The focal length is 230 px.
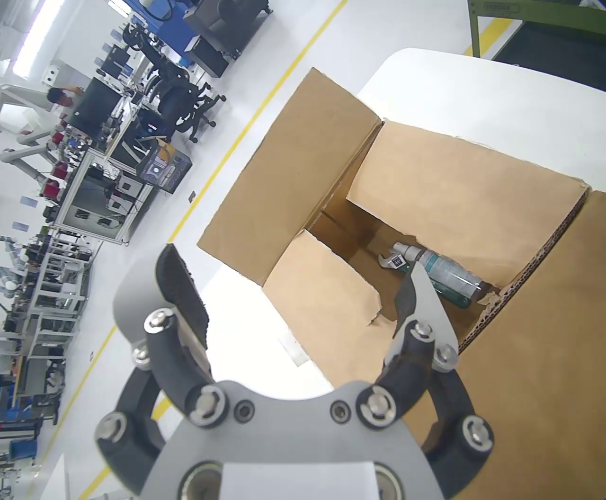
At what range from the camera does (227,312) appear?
63.8cm

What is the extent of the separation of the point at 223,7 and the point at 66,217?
10.383ft

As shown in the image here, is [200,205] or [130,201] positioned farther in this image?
[130,201]

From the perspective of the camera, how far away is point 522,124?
1.116ft

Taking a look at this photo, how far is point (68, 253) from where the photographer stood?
428.7 cm

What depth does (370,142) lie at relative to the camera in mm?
327

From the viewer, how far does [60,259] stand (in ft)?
13.136

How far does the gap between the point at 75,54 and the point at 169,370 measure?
24.176 ft

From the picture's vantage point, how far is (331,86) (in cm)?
31.9

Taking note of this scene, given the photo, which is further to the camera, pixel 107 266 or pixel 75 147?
pixel 107 266

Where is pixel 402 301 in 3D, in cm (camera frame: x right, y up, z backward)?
(5.0, -2.3, -10.5)

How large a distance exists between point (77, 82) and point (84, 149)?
391.1cm

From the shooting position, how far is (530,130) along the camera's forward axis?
331 millimetres

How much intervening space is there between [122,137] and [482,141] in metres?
3.361

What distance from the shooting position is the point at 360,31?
5.144 ft

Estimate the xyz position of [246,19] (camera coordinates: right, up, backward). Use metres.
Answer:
(-0.600, 2.805, -2.545)

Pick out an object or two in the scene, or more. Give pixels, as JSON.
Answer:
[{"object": "clear plastic bottle", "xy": [440, 272]}]

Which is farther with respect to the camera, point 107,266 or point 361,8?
point 107,266
